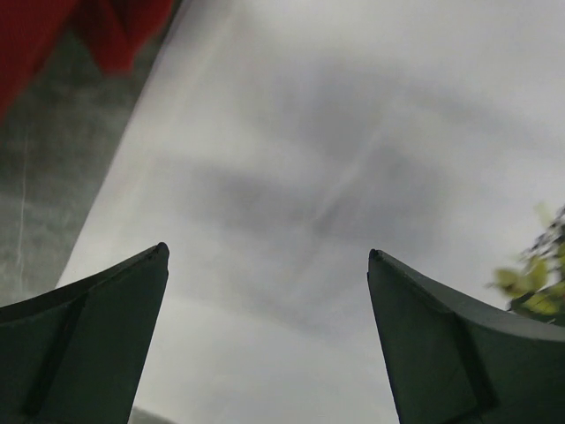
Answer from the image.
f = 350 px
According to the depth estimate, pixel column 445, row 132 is 193 millimeters from the camera.
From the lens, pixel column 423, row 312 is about 91 millimeters away.
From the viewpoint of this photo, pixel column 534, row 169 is 201 millimeters away.
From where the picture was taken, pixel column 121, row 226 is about 207 millimeters away.
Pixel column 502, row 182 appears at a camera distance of 203 millimeters.
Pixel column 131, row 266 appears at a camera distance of 117 millimeters.
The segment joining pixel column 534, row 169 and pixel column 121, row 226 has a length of 248 millimeters.
